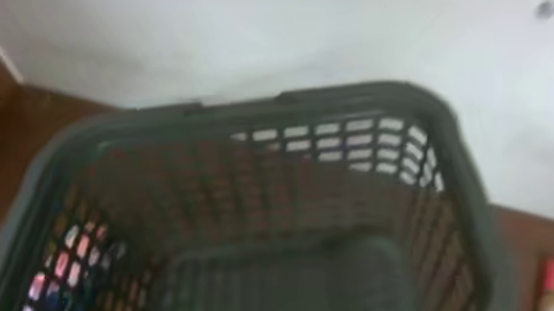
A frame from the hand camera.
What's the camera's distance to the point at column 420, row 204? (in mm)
Somewhere near 522 millimetres.

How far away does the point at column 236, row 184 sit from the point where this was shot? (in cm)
58.3 centimetres from the camera.

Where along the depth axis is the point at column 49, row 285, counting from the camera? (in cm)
Around 45.6 centimetres.

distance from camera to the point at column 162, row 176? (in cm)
Around 56.9 centimetres.

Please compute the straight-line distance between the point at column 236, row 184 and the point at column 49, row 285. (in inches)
The distance is about 9.1 inches.

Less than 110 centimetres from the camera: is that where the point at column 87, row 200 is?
Yes

